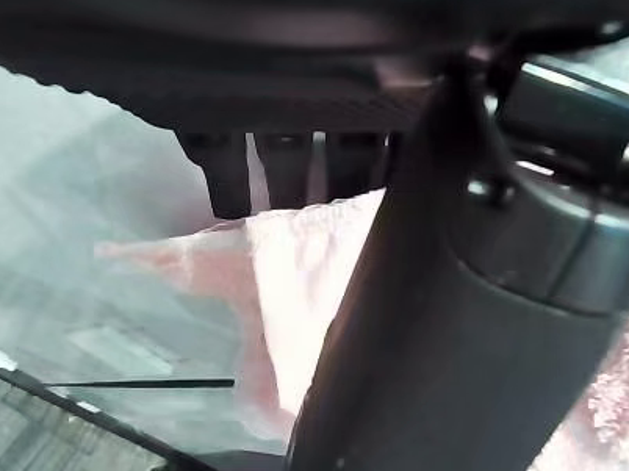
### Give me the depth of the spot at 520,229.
I'd say 46 mm.

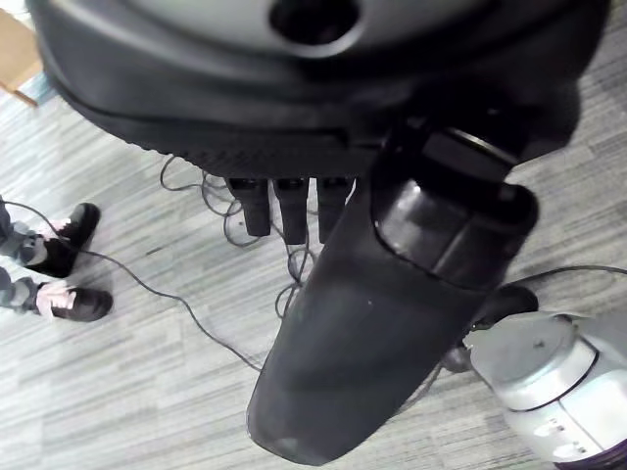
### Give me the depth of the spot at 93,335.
I'd say 909 mm.

